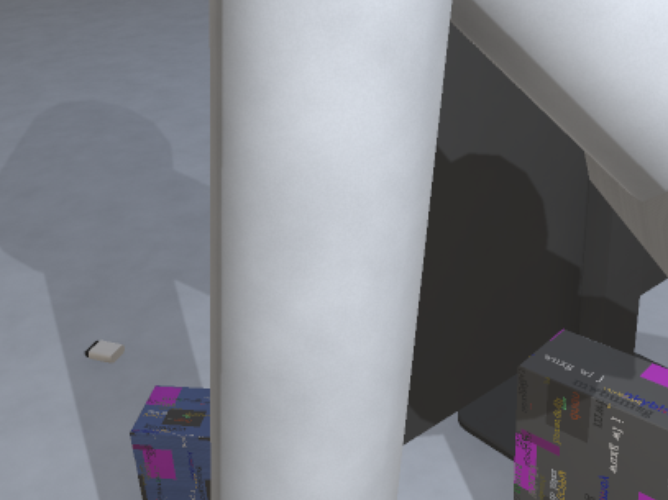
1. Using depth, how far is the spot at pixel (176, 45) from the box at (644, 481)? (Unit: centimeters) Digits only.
184.1
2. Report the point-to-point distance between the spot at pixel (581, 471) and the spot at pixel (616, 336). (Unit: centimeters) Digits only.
23.7
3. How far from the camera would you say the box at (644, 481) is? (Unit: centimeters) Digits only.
61.9
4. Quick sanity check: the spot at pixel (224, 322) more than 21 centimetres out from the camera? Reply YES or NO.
YES
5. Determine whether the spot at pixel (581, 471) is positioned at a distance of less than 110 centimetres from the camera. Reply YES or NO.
YES
